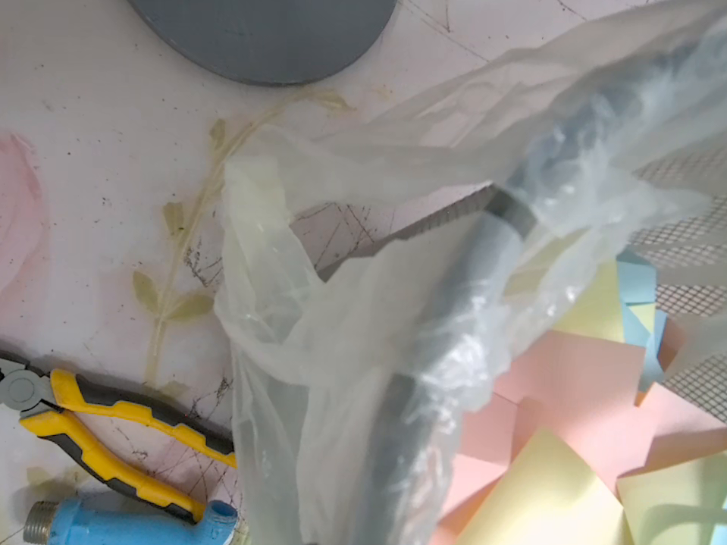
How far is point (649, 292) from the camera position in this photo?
240mm

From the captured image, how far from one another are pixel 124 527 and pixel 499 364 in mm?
271

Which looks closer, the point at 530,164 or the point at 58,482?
the point at 530,164

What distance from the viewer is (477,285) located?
0.270 ft

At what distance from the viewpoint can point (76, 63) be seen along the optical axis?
0.958 feet

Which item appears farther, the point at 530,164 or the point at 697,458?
the point at 697,458

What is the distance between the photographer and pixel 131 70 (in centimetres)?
30.2

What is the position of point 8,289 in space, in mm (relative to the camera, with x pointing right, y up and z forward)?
(-197, -9, 277)

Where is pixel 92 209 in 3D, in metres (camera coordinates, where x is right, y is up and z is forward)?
(-0.158, 0.034, 0.294)

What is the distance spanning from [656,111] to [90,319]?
0.294m

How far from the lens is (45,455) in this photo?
28.2 centimetres

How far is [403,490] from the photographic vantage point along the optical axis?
78 mm

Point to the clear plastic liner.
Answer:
(340, 314)

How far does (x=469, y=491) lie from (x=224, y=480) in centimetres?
18.5

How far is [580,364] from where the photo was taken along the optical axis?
0.207 metres

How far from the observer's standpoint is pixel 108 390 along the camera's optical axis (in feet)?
0.939

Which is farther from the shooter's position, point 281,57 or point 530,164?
point 281,57

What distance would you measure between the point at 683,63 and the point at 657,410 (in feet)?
0.532
